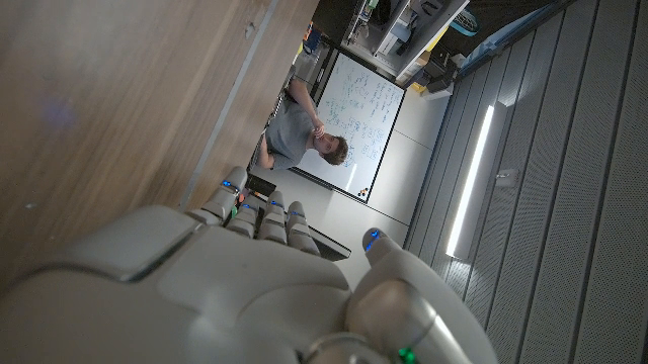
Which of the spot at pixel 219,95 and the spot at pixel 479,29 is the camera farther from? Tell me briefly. It's the spot at pixel 479,29.
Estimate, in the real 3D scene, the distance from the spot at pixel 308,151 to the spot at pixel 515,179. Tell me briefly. Roughly 157 cm.
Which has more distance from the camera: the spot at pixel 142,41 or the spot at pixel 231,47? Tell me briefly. That would be the spot at pixel 231,47.
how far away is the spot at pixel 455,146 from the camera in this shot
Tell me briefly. It's about 228 cm away.
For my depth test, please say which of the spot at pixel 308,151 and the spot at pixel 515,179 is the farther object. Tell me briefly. I'd go with the spot at pixel 308,151.
